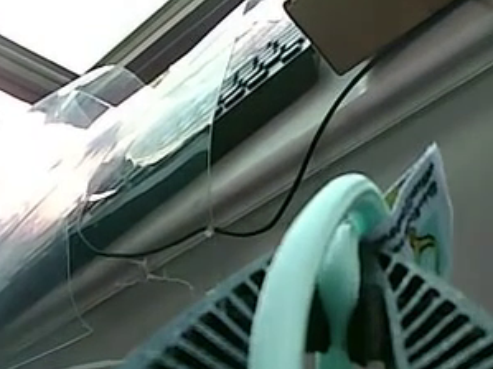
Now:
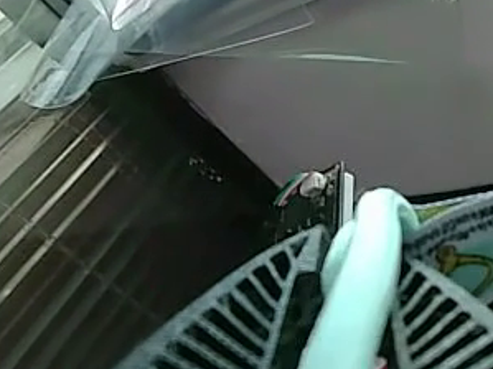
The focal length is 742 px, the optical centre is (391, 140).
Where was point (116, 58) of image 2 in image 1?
out of view
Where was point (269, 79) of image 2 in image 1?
out of view
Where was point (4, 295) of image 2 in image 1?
out of view
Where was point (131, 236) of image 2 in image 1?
out of view
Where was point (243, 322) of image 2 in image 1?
on the gripper
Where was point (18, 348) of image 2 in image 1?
out of view
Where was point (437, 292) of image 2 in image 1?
on the gripper
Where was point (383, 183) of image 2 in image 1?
out of view
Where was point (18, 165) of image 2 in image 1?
out of view
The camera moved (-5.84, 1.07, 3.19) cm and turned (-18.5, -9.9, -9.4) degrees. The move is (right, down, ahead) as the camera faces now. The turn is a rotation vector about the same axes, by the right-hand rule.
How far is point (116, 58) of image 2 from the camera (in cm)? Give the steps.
In image 1: out of view, so can't triangulate
Depth ≈ 56.1 cm
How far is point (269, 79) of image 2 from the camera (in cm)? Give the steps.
In image 1: out of view, so can't triangulate
Depth ≈ 67.3 cm
